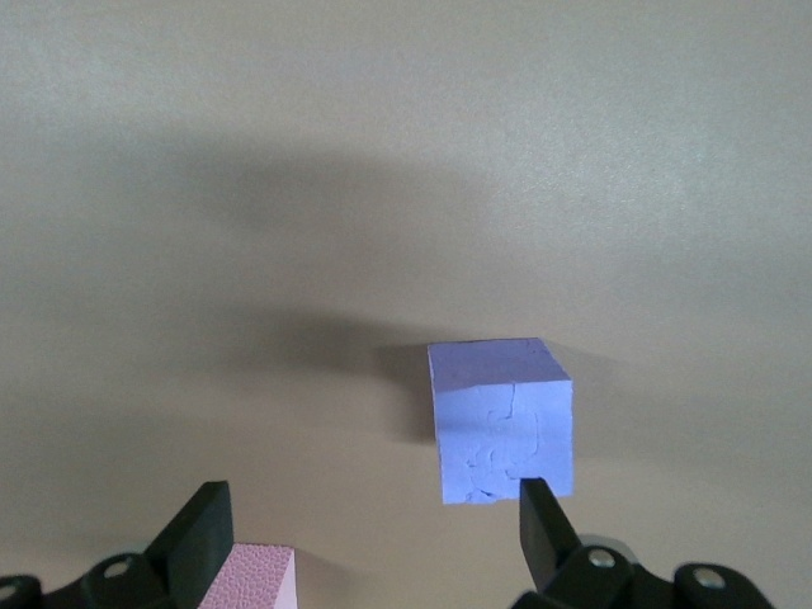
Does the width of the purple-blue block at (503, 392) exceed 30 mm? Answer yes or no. yes
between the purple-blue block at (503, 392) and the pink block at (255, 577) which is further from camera the pink block
